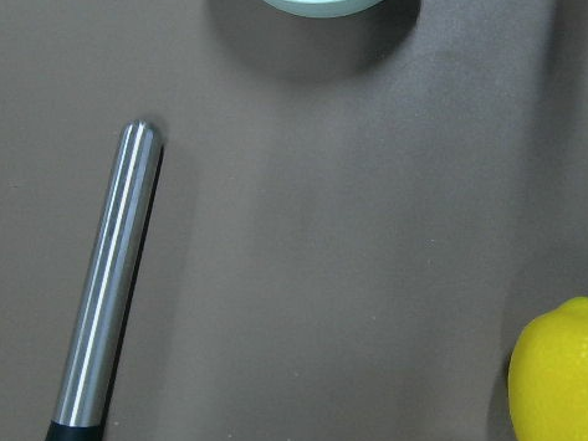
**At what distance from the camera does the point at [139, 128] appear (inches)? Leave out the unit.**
13.3

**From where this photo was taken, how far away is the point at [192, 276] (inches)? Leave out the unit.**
13.4

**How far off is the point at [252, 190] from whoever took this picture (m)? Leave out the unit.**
0.342

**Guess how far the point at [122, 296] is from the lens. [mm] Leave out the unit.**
329

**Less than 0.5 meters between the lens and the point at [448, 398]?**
yep

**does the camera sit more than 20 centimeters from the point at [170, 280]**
yep

